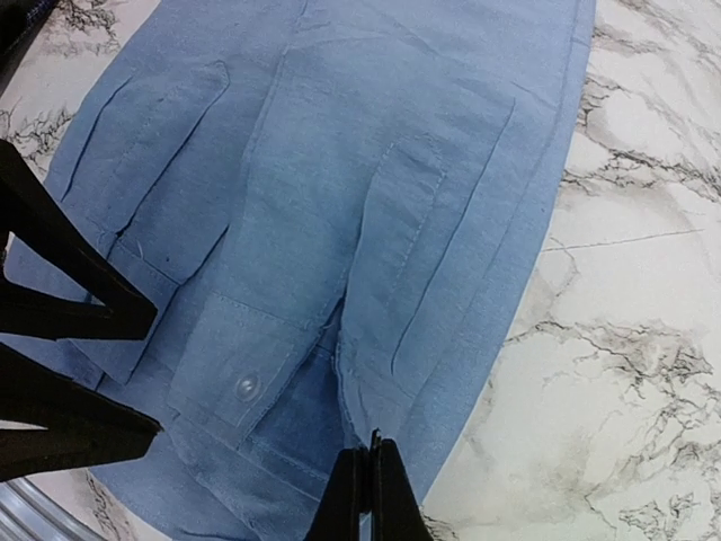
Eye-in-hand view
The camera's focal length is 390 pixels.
[request] What is the depth value of the surface at (406, 282)?
[reply] around 0.162 m
[request] Give the depth of the surface at (276, 441) relative to the camera.
[reply] around 0.152 m
[request] Guess how far the surface at (416, 186) is from the lens.
[reply] around 0.167 m
[request] I'd like the distance from the camera to the surface at (161, 102).
[reply] around 0.178 m
[request] Range to the surface at (221, 351)?
[reply] around 0.156 m
[request] How far is the surface at (667, 405) from where the picture was taken?
[reply] around 0.156 m
